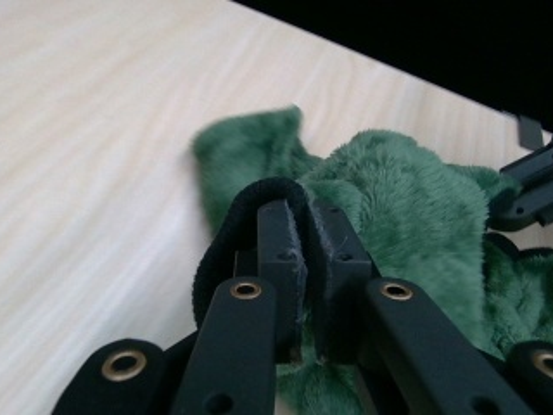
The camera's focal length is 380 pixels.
the garment near (406, 199) depth from viewpoint: 0.125 m
distance from the garment near (406, 199) to point (78, 128): 0.218 m
point (381, 111) depth: 0.327 m
depth at point (244, 287): 0.073 m
